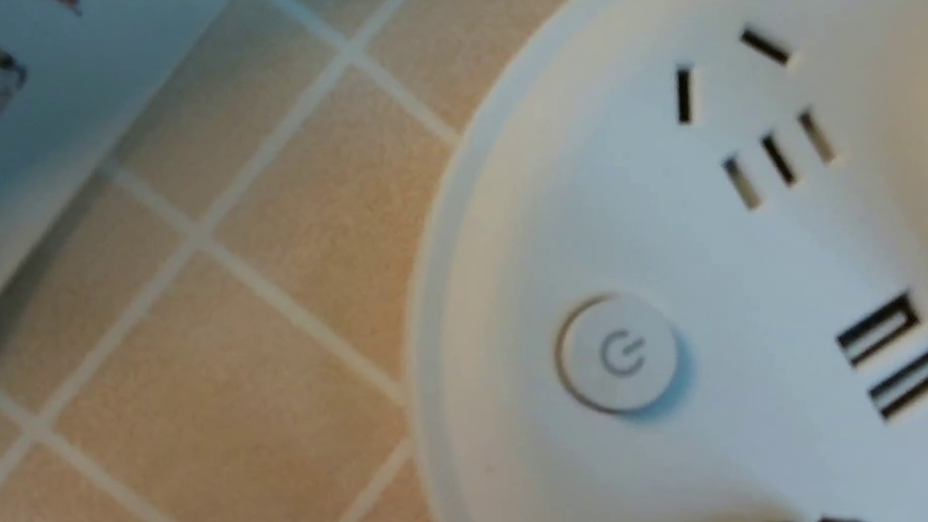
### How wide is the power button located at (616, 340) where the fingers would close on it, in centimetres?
Around 1.5 centimetres

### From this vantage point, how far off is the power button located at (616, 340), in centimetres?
Around 11.3 centimetres

